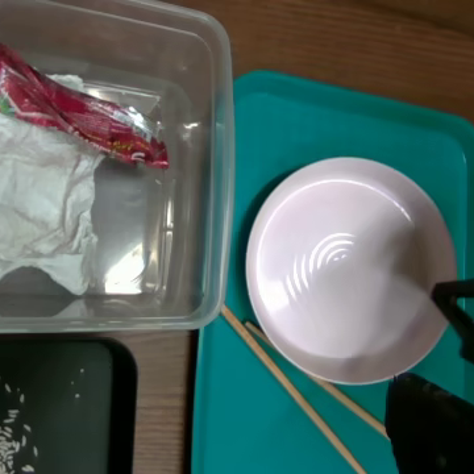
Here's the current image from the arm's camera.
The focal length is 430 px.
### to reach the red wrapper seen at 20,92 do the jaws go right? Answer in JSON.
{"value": false}

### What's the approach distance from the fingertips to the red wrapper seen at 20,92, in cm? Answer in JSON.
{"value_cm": 22.5}

